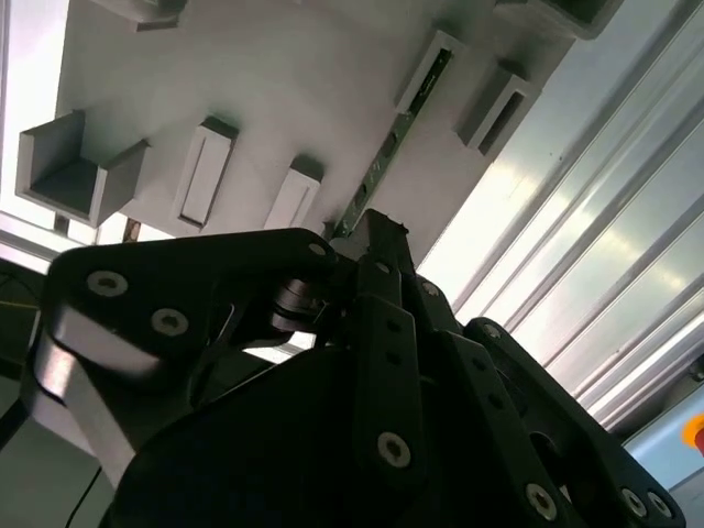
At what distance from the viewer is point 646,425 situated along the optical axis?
29.4 cm

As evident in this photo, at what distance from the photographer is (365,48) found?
0.196 meters

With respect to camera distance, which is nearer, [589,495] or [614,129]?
[589,495]

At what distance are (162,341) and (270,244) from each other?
4.4cm

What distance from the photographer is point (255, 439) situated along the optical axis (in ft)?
0.214

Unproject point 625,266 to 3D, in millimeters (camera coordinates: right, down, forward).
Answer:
(163, 4, 256)

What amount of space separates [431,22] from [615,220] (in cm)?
14.8

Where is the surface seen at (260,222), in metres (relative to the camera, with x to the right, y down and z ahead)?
(-0.050, -0.021, 0.242)

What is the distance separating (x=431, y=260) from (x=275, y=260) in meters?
0.168

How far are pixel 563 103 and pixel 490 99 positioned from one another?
0.047m

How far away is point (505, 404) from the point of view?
8.6 cm

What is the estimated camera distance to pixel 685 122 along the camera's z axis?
0.213 metres

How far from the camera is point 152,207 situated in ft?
0.794

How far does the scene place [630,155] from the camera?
8.75 inches

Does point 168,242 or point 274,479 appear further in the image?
point 168,242

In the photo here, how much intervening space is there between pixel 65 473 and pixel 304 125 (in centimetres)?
138.5

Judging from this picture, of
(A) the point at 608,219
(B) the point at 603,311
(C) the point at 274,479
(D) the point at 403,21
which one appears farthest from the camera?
(B) the point at 603,311

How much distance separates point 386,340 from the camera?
8.9cm

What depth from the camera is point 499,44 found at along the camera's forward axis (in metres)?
0.192

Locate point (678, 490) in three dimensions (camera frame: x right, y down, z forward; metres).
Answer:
(0.238, 0.167, 0.314)

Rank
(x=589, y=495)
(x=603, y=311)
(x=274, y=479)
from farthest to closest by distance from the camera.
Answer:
(x=603, y=311)
(x=589, y=495)
(x=274, y=479)

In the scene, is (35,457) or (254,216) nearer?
(254,216)

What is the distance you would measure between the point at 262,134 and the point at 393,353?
0.163 meters
